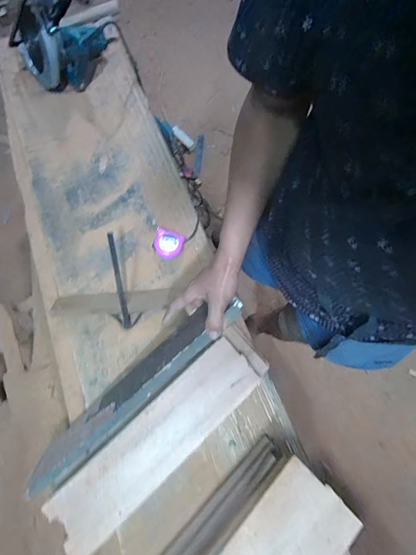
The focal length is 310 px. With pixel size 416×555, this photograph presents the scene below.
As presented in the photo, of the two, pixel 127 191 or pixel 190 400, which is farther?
pixel 127 191

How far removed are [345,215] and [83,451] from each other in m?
0.545

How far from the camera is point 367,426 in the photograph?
4.750ft

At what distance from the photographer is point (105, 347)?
2.257ft

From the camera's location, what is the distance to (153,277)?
73.6 cm

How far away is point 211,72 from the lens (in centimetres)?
197.0

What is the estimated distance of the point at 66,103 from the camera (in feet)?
2.717

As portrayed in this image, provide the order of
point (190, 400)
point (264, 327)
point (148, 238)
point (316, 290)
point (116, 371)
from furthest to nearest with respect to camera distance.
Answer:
point (264, 327) > point (148, 238) > point (116, 371) > point (190, 400) > point (316, 290)

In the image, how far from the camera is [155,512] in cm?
65.6

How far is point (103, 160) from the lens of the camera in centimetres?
79.2

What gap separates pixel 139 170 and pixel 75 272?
0.316 m

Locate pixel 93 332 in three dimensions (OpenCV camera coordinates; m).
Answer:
(-0.260, 0.117, 0.697)

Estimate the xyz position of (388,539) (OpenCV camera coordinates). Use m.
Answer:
(0.616, 0.896, 1.313)

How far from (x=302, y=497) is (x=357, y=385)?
850 mm

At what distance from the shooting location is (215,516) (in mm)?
592

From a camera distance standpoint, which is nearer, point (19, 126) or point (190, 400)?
point (190, 400)

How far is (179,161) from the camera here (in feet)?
5.229

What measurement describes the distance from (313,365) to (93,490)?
961mm

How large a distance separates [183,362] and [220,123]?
1597mm

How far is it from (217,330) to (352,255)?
0.227 metres

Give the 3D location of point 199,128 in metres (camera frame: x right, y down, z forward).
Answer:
(-0.050, -0.874, 1.738)

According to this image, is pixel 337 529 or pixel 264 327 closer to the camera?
pixel 337 529

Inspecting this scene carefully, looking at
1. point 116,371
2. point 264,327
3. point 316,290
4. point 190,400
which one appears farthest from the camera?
point 264,327
